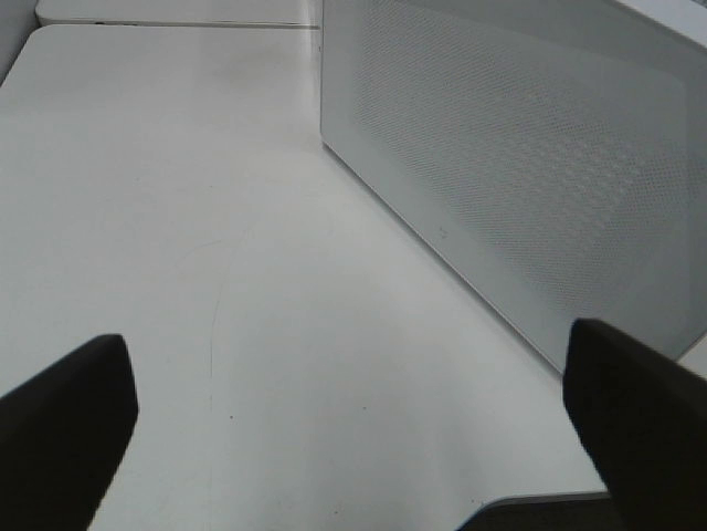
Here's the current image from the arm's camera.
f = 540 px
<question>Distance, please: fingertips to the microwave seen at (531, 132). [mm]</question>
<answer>252 mm</answer>
